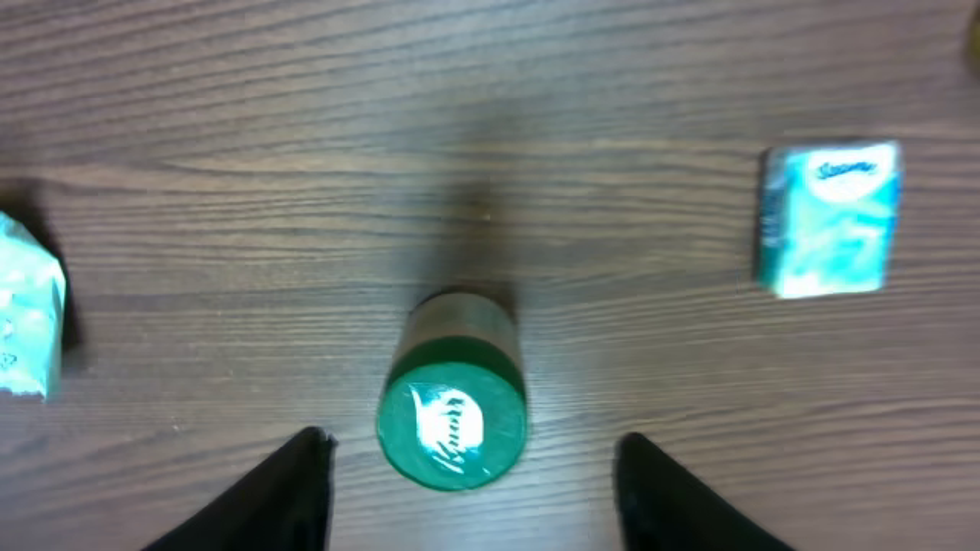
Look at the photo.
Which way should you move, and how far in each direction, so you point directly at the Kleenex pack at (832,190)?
16.4cm right, 1.0cm up.
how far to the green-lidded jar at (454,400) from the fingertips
9.9cm.
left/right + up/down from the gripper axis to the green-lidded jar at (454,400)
1.3cm left, 5.4cm down.
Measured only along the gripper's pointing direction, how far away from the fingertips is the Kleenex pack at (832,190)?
15.9cm.
